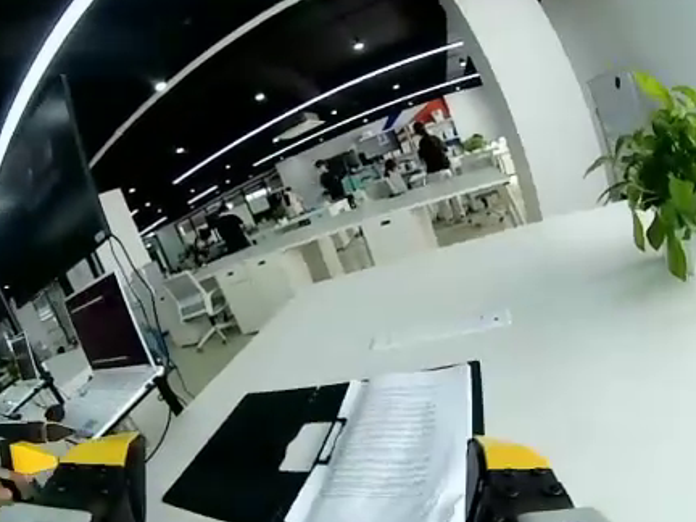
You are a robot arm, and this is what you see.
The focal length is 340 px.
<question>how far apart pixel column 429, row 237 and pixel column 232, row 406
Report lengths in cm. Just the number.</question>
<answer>222.8</answer>
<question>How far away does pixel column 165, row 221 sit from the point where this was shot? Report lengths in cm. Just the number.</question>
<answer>459.8</answer>
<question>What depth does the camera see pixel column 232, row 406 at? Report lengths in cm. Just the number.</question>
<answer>57.3</answer>
